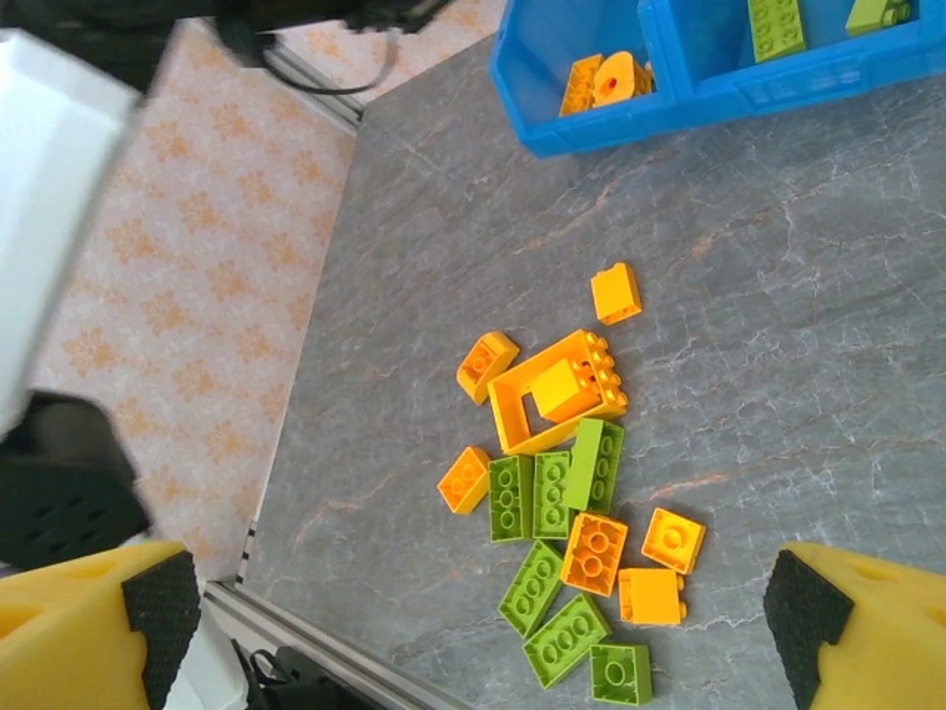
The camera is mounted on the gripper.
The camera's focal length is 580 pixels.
Between the lime green brick located at 790,37 and the small orange brick located at 596,543, which would max() with key set to pixel x return, the small orange brick located at 596,543 or the lime green brick located at 790,37? Format: JSON
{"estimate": "the lime green brick"}

If this photo were rotated 90 degrees clockwise, would the small orange brick located at 596,543 be below or above the lime green brick located at 790,37? Format: JSON
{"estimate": "above"}

